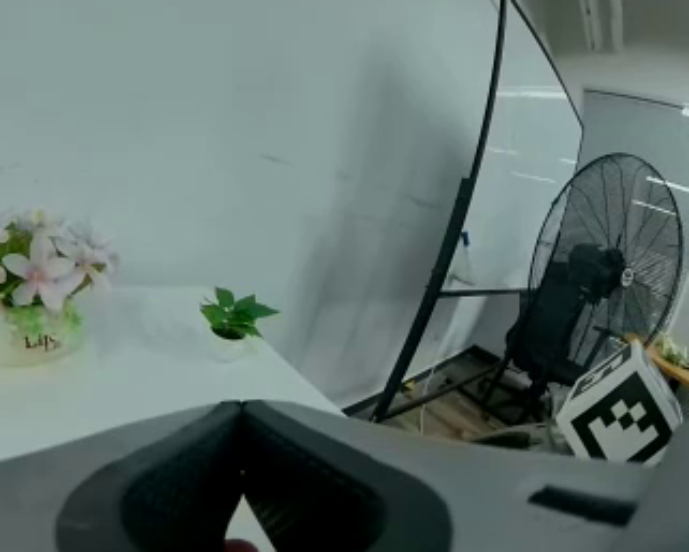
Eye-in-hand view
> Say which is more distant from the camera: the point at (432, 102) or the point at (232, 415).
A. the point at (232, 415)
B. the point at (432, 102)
B. the point at (432, 102)
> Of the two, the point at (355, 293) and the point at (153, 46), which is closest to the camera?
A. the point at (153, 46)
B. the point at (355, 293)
A. the point at (153, 46)
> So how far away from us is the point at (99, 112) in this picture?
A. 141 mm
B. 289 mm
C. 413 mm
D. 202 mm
C. 413 mm
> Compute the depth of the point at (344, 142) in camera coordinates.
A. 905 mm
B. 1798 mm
A. 905 mm
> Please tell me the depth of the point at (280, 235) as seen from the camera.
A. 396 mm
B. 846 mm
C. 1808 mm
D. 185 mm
B. 846 mm
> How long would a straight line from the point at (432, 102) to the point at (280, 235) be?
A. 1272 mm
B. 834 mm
B. 834 mm
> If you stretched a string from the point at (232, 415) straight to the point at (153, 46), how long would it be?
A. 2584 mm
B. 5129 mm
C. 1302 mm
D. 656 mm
D. 656 mm
